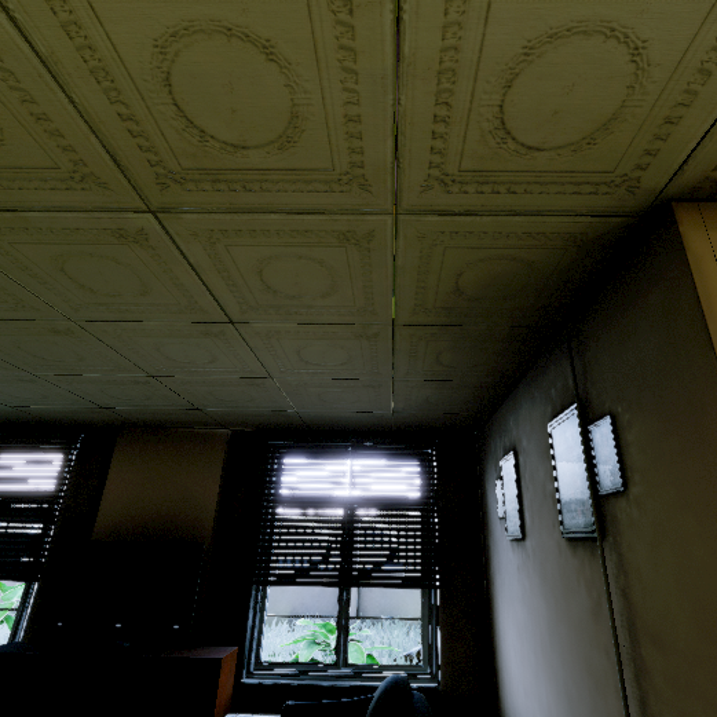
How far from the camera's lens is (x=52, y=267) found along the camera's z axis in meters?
2.31

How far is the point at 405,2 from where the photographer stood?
42.4 inches

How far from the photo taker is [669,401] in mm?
1594

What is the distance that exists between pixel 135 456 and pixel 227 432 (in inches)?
42.7

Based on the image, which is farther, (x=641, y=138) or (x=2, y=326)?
(x=2, y=326)

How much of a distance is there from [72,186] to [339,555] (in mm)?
4262

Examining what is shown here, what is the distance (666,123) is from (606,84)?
0.90ft

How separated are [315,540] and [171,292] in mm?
3458

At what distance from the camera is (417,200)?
5.59 ft

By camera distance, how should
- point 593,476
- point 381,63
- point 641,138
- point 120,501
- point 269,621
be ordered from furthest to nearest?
1. point 269,621
2. point 120,501
3. point 593,476
4. point 641,138
5. point 381,63

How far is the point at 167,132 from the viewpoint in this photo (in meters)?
1.49

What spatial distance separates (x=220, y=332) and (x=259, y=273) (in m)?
0.82

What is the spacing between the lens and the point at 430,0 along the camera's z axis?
1069 millimetres

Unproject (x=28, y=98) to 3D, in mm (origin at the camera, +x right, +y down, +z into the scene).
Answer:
(-1006, -799, 1414)

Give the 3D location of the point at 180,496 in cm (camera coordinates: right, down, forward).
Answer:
(-199, 156, 516)

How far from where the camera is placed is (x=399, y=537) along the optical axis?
484 centimetres

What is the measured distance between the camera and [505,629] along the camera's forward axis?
392cm

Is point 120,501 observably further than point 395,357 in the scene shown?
Yes

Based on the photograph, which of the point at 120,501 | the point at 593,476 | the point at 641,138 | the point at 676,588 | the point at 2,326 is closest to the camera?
the point at 641,138

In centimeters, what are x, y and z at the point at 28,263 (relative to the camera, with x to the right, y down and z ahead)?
(-162, -47, 228)

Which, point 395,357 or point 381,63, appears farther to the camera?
point 395,357

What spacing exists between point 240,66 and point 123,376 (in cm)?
317

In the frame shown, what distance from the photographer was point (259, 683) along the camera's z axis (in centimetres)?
447
